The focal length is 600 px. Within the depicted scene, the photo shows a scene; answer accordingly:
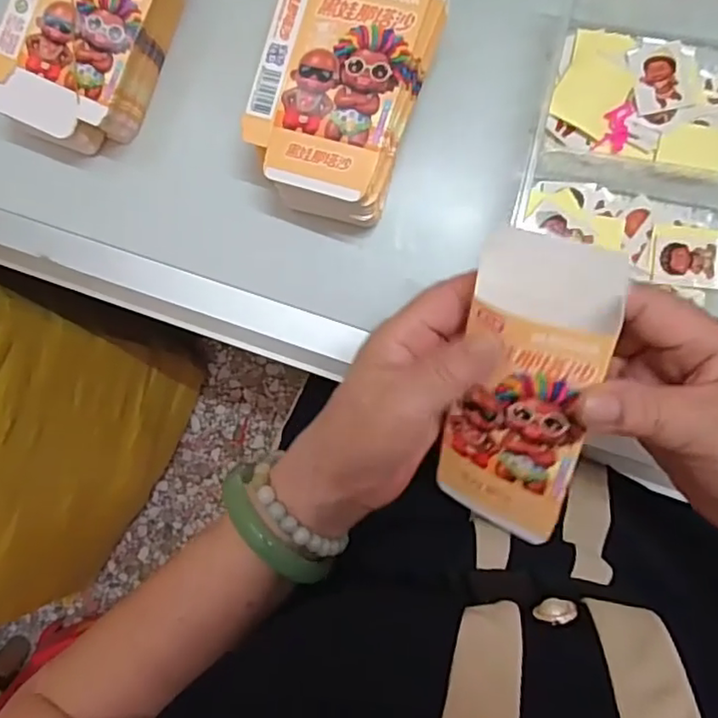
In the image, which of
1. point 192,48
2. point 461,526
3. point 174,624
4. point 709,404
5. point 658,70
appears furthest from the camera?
point 192,48

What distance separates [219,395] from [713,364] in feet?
2.952

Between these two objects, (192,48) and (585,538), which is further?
(192,48)

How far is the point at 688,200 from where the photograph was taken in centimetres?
39.0

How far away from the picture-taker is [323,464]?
297mm

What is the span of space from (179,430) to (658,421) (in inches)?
34.42

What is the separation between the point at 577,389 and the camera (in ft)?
0.913

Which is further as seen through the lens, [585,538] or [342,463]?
[585,538]

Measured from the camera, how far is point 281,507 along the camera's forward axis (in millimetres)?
305

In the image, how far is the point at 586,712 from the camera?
0.732ft

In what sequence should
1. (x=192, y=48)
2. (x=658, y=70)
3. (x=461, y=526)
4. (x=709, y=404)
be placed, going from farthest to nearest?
(x=192, y=48) > (x=658, y=70) > (x=461, y=526) > (x=709, y=404)

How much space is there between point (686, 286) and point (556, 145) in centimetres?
11.6

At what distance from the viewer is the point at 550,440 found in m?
0.295

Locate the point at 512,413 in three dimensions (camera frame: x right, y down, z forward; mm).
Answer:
(71, 25, 299)

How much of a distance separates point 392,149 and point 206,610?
0.272m

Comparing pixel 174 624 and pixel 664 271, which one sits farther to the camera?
pixel 664 271

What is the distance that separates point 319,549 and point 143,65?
1.032ft

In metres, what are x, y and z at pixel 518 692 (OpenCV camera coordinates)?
(0.055, 0.118, 0.227)

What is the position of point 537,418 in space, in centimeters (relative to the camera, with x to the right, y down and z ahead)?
(8.1, 2.7, 29.3)

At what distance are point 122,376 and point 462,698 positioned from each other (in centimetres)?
70.1

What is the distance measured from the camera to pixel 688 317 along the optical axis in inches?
11.05

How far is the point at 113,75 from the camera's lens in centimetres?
34.6

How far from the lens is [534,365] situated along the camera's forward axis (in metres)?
0.282
